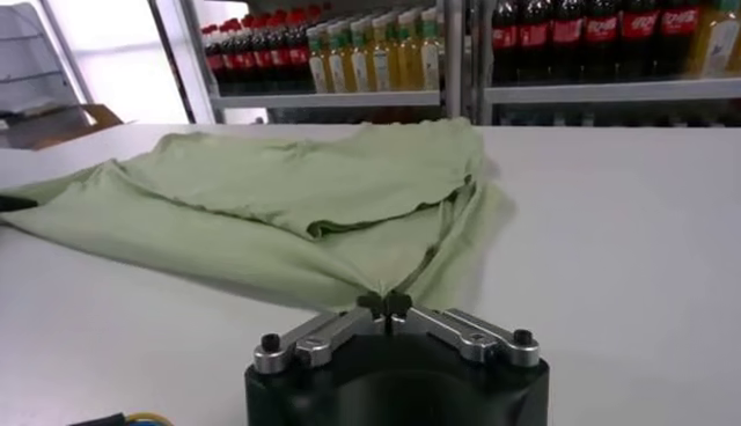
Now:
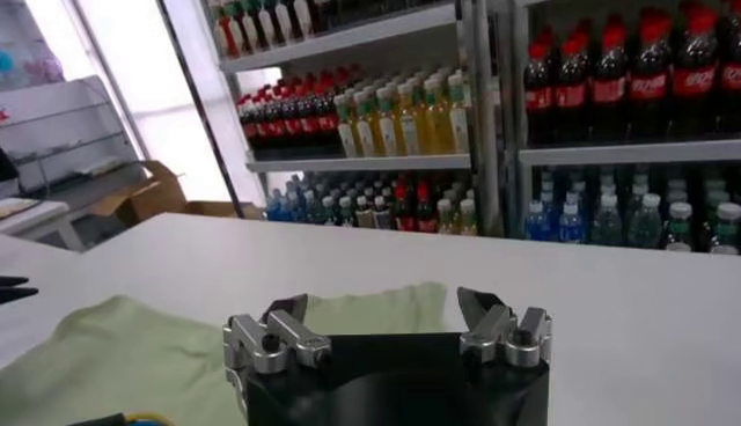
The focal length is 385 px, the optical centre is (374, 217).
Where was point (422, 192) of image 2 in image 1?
hidden
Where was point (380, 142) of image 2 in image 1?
[351, 78]
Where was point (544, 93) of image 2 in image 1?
[510, 31]
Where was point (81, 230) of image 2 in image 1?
hidden
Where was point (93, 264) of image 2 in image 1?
[56, 157]
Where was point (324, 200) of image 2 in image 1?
hidden
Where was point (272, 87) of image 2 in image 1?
[240, 19]
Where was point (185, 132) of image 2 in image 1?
[136, 75]
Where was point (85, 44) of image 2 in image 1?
out of view
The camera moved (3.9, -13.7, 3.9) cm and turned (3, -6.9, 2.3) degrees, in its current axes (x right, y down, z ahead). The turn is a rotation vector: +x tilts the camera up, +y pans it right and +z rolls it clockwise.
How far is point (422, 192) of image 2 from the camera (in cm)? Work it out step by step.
Same point in image 1: hidden, so can't triangulate
Depth by eye ≈ 114.0 cm
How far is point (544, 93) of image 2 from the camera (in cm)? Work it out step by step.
Same point in image 1: (510, 31)
Lens distortion: small
Corrected for the turn = (510, 31) rotated by (-3, 6.9, -2.3) degrees = (553, 40)
Disparity in y = 40 - 93 = -53 px
Pixels from centre = 40 - 217 = -177 px
Depth = (focal length · move down - pixels from centre · move ahead) / disparity = (385 · (-13.7) - (-177) · 3.9) / (-53) = (-5274.5 - (-690.3)) / (-53) = -4584.2 / (-53) = 86.5 cm
